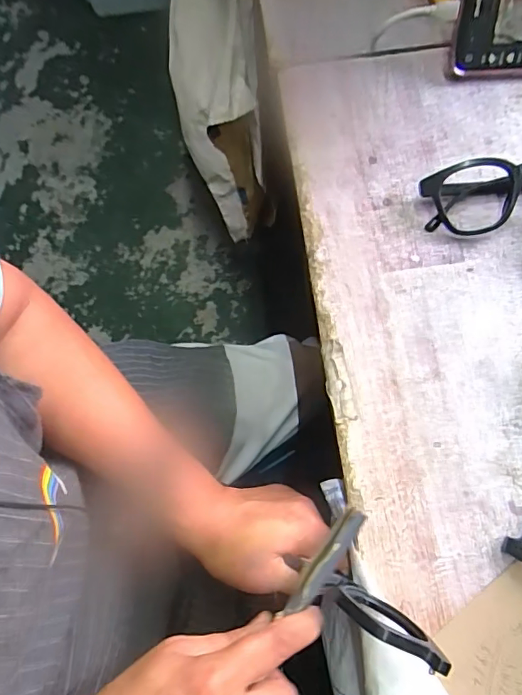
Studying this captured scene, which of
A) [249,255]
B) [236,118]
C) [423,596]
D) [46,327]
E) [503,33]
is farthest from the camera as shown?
[249,255]

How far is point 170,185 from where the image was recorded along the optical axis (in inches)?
51.67

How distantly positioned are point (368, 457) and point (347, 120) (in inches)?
10.39

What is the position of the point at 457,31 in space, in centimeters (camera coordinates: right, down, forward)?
(14.7, -22.9, 38.5)

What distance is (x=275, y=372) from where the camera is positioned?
0.566 metres

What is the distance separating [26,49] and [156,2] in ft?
1.250

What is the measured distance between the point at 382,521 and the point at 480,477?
0.068m

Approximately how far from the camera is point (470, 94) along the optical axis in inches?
15.62

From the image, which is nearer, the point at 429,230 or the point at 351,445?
the point at 351,445

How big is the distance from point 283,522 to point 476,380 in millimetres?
156

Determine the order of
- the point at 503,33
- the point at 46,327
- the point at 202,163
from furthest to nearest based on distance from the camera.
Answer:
the point at 202,163 > the point at 503,33 > the point at 46,327

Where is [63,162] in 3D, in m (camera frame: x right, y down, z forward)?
(-0.490, -0.452, 1.370)

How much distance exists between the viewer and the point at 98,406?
0.320 metres

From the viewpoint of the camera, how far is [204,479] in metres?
0.323

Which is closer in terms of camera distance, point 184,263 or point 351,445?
point 351,445

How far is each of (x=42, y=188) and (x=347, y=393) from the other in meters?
1.244

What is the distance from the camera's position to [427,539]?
0.903 ft

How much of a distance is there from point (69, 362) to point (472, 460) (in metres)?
0.262

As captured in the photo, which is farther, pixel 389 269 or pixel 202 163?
pixel 202 163

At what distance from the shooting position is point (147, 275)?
1.224 metres

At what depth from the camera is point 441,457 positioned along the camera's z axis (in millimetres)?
293

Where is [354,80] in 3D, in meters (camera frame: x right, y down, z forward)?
(0.076, -0.206, 0.413)

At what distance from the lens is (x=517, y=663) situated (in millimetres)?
244
